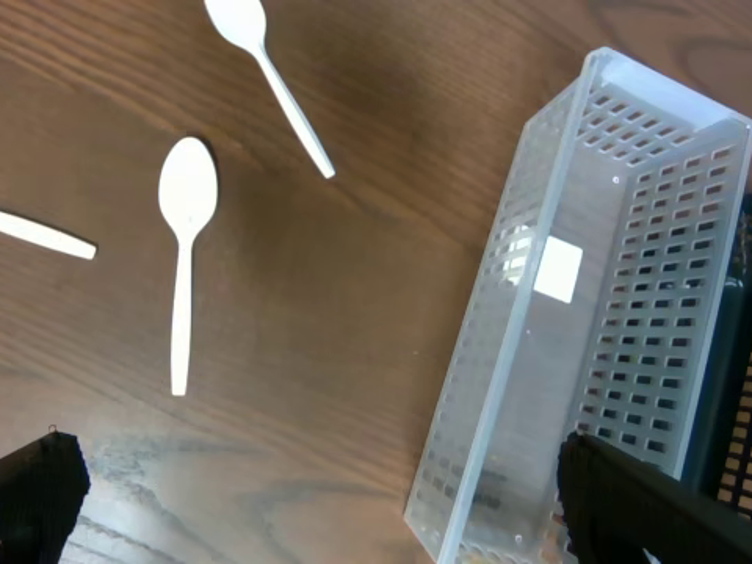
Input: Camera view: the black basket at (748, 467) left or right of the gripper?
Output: right
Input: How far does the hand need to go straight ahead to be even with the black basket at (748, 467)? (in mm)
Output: 200 millimetres
